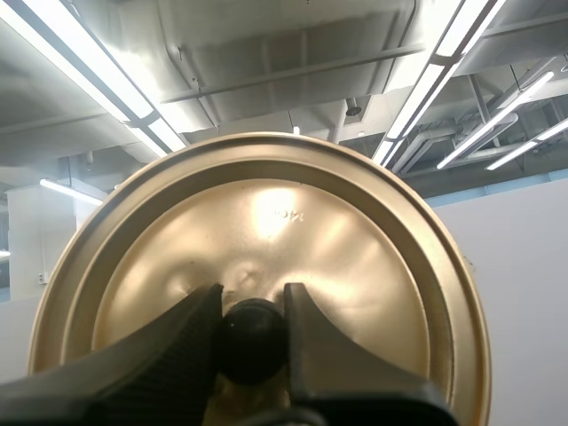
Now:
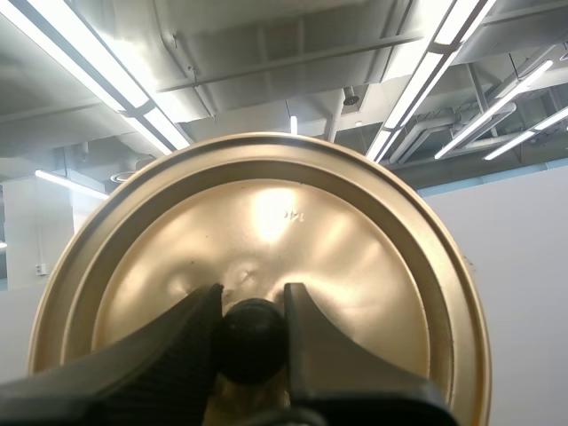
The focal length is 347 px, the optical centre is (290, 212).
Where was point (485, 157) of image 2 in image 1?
[488, 167]
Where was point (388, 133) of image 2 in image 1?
[390, 143]
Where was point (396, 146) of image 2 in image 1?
[398, 157]
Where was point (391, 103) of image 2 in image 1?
[394, 113]
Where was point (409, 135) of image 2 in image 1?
[411, 145]
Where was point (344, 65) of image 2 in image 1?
[347, 76]
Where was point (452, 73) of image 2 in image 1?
[453, 84]
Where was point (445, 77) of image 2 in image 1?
[447, 88]
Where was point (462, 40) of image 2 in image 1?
[463, 52]
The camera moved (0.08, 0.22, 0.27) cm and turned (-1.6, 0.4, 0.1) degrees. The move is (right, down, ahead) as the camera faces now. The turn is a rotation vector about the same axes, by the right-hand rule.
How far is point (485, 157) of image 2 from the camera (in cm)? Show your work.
Match in image 1: (488, 167)
Lens distortion: small
Corrected for the turn = (488, 167) rotated by (1.6, -0.4, -0.1) degrees = (486, 157)
Parallax in x = 486 - 485 = 1 px, too small to triangulate
Depth ~ 484.6 cm
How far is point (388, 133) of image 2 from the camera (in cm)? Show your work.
Match in image 1: (390, 143)
Lens distortion: small
Corrected for the turn = (390, 143) rotated by (1.6, -0.4, -0.1) degrees = (388, 133)
Parallax in x = 388 - 388 = 0 px, too small to triangulate
Depth ~ 335.8 cm
